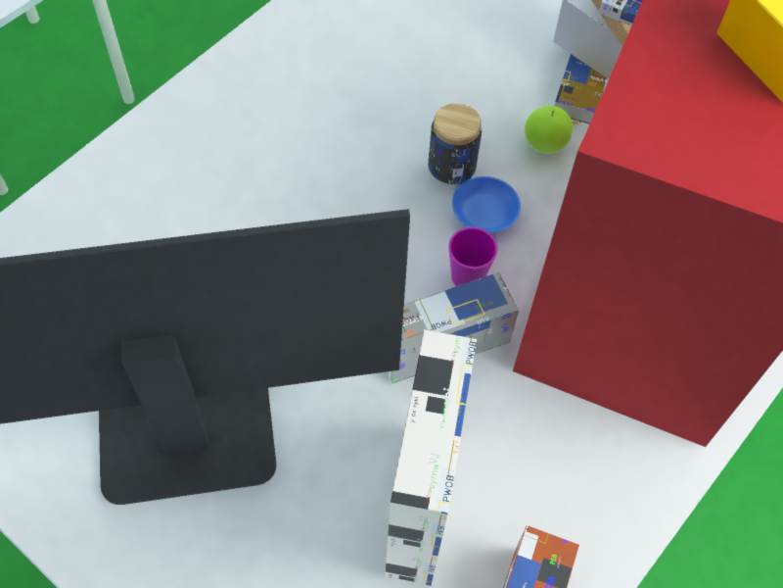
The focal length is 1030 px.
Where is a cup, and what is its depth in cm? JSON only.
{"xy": [471, 254], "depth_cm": 144.6}
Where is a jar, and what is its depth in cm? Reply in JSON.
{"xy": [454, 143], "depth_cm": 144.7}
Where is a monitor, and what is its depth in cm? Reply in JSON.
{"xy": [198, 341], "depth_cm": 111.2}
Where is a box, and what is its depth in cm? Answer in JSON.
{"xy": [458, 316], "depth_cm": 132.1}
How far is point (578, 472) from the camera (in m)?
1.317
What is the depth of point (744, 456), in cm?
211.6
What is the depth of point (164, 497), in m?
1.280
